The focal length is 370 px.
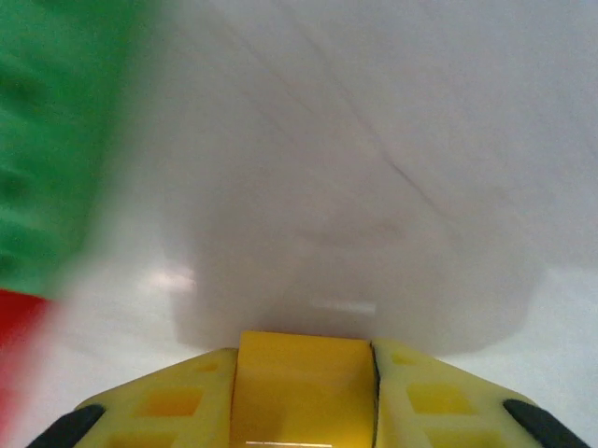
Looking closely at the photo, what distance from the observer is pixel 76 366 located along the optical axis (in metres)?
0.10

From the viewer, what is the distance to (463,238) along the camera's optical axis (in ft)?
0.28

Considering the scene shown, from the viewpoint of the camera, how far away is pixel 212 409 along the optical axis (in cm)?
6.2

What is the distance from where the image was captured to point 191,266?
0.295ft

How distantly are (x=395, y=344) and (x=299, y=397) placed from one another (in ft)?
0.09

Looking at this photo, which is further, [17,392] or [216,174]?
[17,392]

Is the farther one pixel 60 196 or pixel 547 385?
pixel 547 385

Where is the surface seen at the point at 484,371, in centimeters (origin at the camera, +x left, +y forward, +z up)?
(-5.1, 9.9, -4.0)

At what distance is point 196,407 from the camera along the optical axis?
0.07 metres

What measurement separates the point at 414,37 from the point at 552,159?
3.9 centimetres

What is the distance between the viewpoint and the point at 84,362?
10.4 cm

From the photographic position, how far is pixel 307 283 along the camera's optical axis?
0.297 feet

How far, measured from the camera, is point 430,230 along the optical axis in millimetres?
84

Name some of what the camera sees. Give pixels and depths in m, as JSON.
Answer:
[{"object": "blurred green brick", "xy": [47, 140], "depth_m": 0.060}, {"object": "yellow brick", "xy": [304, 383], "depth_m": 0.076}]

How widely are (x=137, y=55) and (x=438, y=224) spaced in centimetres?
7.1

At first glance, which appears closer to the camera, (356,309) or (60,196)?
(60,196)

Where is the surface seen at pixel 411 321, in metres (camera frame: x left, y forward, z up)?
(-0.030, 0.094, -0.025)
